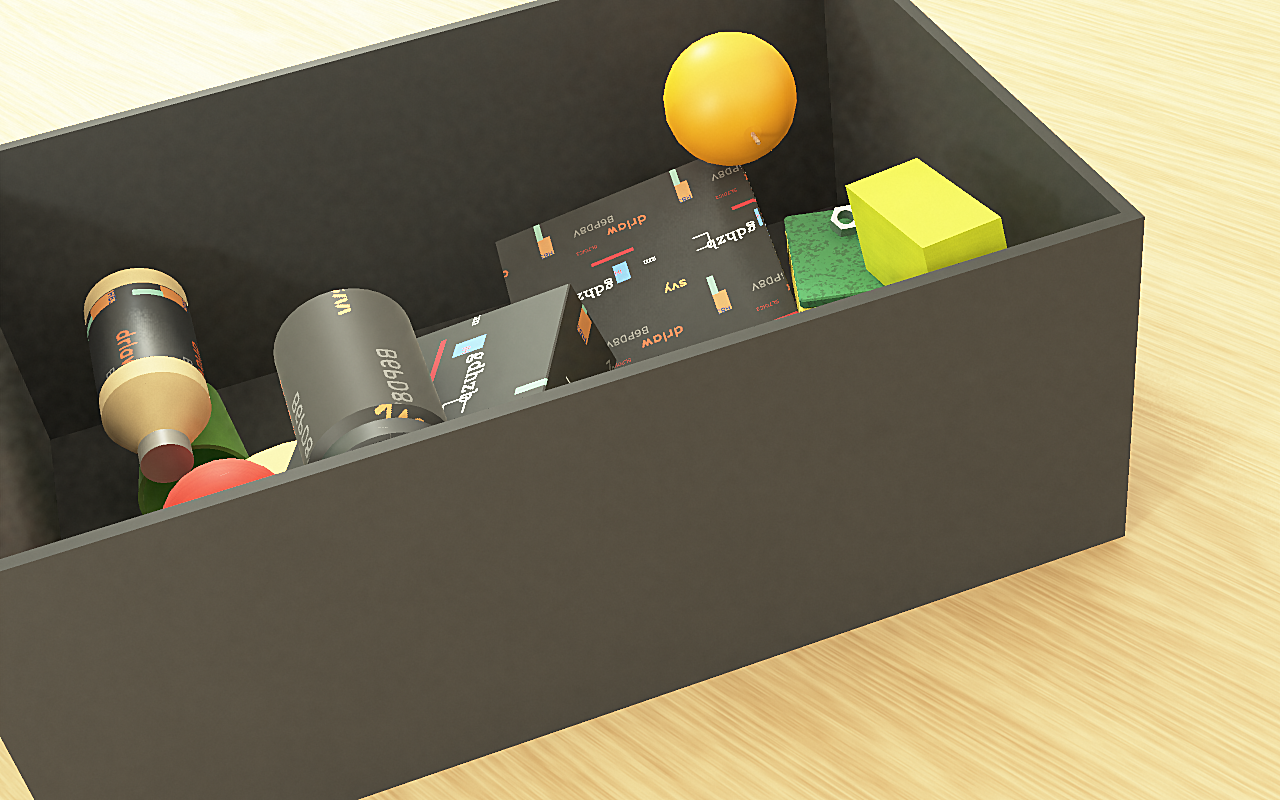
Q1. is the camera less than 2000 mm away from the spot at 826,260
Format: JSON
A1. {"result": true}

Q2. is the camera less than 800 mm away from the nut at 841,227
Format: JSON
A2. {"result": false}

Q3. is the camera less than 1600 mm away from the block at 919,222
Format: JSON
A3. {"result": true}

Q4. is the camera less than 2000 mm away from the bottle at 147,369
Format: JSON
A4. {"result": true}

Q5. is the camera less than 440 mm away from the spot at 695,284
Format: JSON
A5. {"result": false}

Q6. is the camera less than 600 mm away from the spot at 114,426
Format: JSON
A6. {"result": false}

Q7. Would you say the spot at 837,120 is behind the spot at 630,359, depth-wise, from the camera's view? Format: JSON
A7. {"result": true}

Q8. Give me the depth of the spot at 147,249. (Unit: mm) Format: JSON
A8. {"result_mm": 1155}

